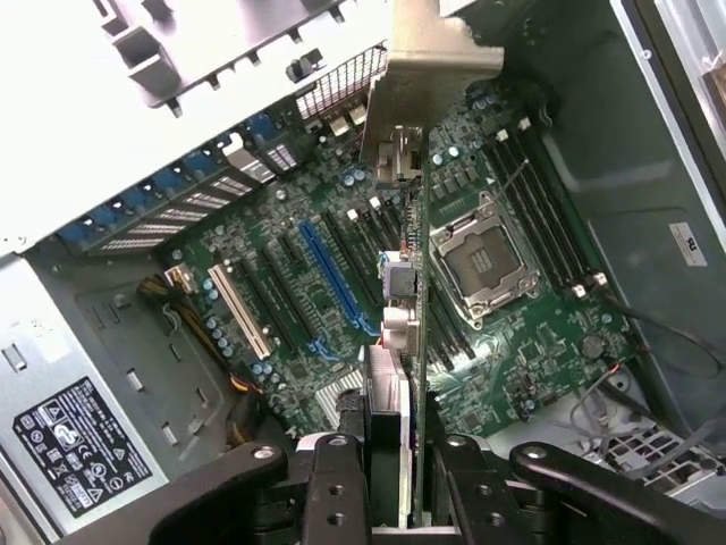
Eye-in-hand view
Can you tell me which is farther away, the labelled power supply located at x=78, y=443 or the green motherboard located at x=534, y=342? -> Looks like the green motherboard.
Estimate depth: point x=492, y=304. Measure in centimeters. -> That's 38.0 cm.
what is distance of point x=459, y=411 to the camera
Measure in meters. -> It's about 0.392 m away.
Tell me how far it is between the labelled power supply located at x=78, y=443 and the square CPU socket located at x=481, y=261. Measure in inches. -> I get 12.1 in.
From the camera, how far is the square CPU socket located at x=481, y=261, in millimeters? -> About 379 mm from the camera.
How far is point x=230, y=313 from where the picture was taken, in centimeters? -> Roughly 37.6 cm.
